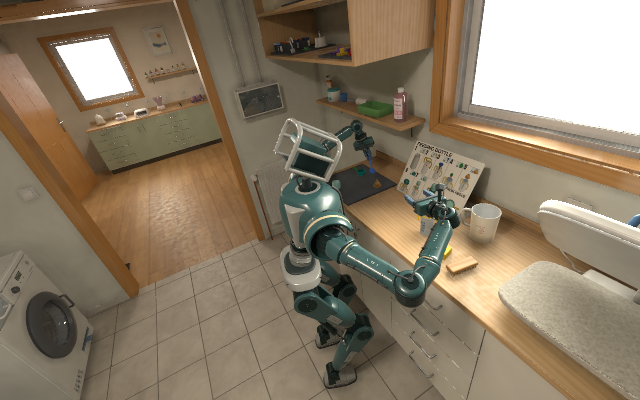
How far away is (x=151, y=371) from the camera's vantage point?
1.912 m

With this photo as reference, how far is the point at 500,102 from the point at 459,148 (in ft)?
0.859

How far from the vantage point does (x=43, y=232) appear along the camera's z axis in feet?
6.605

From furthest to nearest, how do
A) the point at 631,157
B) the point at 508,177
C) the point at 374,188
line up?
the point at 374,188 > the point at 508,177 > the point at 631,157

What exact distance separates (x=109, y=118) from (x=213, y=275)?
4273 mm

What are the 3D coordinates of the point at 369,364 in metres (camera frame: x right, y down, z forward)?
(0.301, 0.999, 1.741)

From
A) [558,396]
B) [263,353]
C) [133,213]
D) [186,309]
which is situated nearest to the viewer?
[558,396]

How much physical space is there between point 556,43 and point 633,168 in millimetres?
511

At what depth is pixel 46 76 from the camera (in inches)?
176.63

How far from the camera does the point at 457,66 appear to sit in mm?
1372

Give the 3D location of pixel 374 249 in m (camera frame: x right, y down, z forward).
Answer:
(0.289, 0.263, 1.522)

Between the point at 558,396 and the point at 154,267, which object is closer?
the point at 558,396

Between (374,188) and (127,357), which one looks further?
(127,357)

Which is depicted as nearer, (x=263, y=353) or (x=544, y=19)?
(x=544, y=19)

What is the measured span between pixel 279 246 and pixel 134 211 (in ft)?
7.726

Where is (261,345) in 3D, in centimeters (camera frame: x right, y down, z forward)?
(-39.8, 99.0, 195.0)

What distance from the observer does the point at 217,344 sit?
2006mm

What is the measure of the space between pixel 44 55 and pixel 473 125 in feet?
19.940

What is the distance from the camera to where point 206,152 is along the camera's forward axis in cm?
535.7

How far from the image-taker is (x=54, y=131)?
4.178 m

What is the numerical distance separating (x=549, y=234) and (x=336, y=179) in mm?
1190

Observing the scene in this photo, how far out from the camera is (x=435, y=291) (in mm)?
1162

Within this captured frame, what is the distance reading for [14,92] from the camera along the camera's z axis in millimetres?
3632
